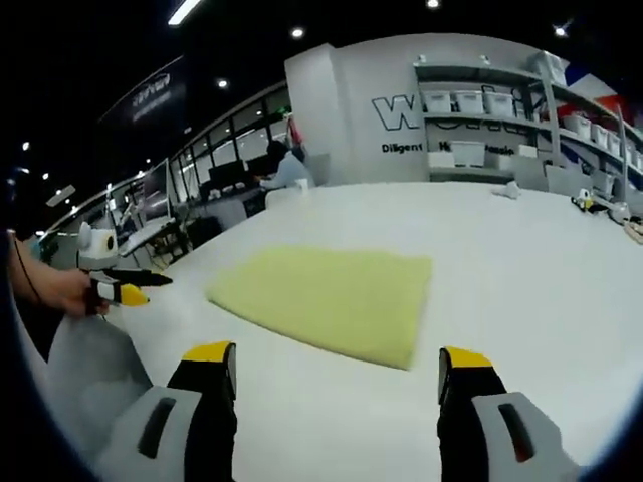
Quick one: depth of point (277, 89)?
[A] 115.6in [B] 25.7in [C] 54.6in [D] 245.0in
[A] 115.6in
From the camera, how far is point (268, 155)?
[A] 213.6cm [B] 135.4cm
[A] 213.6cm
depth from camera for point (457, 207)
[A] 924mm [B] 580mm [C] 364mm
[B] 580mm
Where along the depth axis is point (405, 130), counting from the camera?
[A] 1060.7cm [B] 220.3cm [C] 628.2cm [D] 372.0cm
[B] 220.3cm
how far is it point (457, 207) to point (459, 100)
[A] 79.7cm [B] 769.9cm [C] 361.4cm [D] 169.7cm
[D] 169.7cm
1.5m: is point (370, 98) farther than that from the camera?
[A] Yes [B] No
[A] Yes
